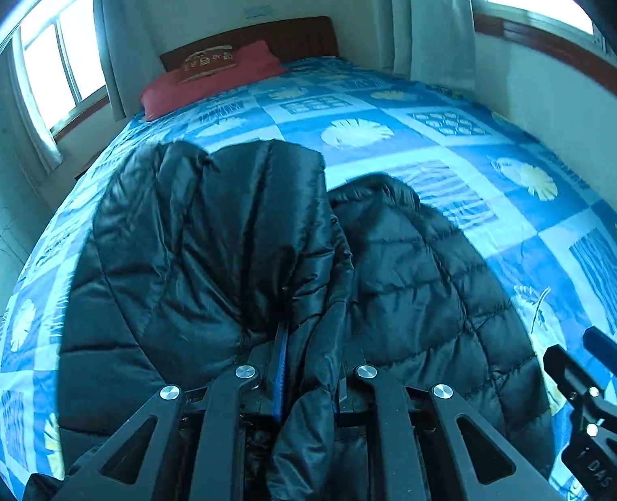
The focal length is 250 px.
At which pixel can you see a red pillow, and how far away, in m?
(212,81), 1.006 m

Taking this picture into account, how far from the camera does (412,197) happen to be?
0.685 ft

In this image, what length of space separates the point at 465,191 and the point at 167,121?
1.10m

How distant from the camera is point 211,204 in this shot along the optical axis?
13.9 cm

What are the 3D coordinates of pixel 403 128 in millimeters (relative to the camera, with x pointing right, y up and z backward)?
(188, 244, -428)

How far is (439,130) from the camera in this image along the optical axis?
41.7cm

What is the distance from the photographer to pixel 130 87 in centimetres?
105.6

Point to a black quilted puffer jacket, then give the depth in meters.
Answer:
(406, 283), 0.145 meters

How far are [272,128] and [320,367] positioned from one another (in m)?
0.53

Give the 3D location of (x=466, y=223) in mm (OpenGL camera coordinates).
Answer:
(184, 33, -247)

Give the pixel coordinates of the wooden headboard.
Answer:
[297, 36]

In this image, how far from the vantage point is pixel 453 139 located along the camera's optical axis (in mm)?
388

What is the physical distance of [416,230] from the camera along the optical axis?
0.18 m

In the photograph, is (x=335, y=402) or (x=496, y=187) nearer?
(x=335, y=402)

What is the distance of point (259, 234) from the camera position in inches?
4.96

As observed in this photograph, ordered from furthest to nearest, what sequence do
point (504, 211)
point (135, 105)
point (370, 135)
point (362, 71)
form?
1. point (135, 105)
2. point (362, 71)
3. point (370, 135)
4. point (504, 211)

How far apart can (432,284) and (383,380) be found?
0.317 feet

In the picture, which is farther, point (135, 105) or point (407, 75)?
point (135, 105)

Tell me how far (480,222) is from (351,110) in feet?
1.38

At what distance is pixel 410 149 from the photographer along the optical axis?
367 millimetres
